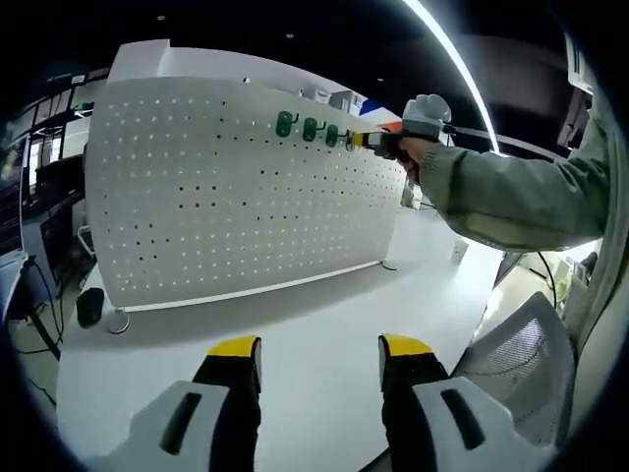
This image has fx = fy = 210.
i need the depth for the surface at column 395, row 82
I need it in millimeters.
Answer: 2518
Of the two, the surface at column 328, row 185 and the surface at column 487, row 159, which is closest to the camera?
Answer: surface at column 487, row 159
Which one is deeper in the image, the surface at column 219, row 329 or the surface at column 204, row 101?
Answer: surface at column 219, row 329
